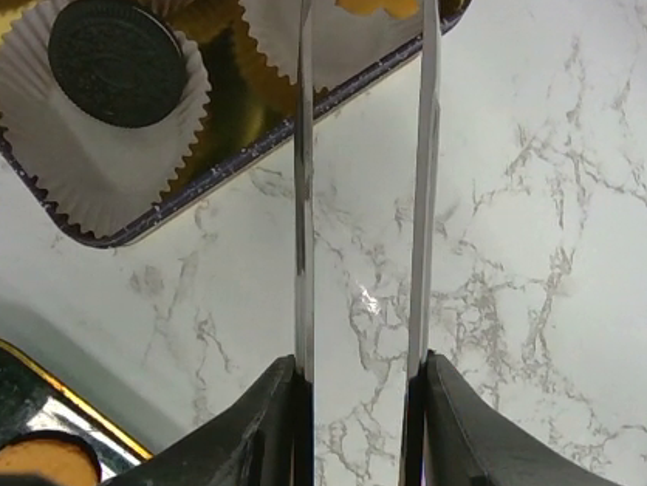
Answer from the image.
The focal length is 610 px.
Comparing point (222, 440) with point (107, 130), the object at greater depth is point (107, 130).
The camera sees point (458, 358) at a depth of 28 centimeters.
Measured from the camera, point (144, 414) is 25 centimeters away.
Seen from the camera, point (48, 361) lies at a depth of 25 centimeters.
